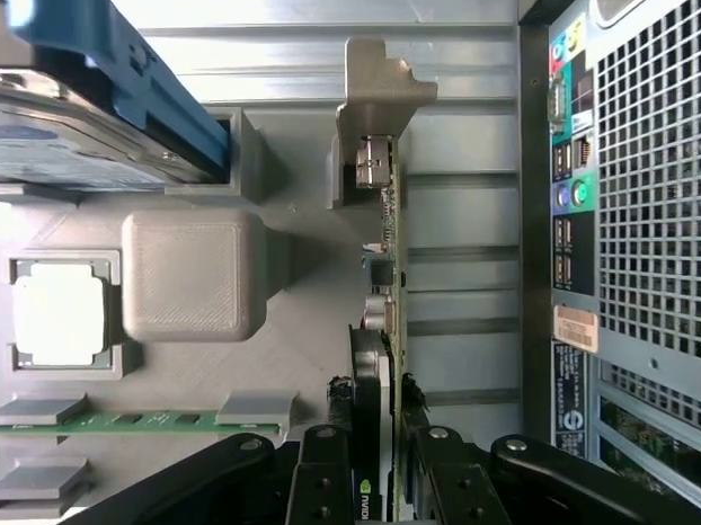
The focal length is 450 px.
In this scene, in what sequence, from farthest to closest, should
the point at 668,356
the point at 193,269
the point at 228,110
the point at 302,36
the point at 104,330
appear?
the point at 302,36
the point at 104,330
the point at 228,110
the point at 668,356
the point at 193,269

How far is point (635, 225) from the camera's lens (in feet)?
0.541

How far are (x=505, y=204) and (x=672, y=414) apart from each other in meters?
0.125

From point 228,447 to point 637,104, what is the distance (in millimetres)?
176

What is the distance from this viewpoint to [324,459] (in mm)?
92

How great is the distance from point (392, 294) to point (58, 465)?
0.211 metres

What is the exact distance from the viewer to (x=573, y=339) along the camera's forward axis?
207mm

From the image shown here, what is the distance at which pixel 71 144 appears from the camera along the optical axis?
129 mm

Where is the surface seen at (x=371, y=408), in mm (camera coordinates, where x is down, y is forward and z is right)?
(43, 130, 6)

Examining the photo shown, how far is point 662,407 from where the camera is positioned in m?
0.163

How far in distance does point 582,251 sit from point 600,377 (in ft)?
0.229

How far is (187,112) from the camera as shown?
0.146m

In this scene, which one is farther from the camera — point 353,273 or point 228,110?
point 353,273

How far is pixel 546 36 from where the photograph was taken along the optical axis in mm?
221

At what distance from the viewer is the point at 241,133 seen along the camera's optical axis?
0.195 m

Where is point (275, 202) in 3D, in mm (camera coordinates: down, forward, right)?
(-32, 235, -40)

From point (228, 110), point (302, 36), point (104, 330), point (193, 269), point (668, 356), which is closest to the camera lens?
point (193, 269)

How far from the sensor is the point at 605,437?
21.6 cm

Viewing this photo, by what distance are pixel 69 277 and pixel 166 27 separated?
14.0cm

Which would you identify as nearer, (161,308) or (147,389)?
(161,308)

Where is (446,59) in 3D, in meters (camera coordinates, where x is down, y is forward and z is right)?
(-0.110, 0.239, 0.052)

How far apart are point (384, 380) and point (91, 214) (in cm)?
18.4

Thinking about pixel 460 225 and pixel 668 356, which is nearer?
pixel 668 356
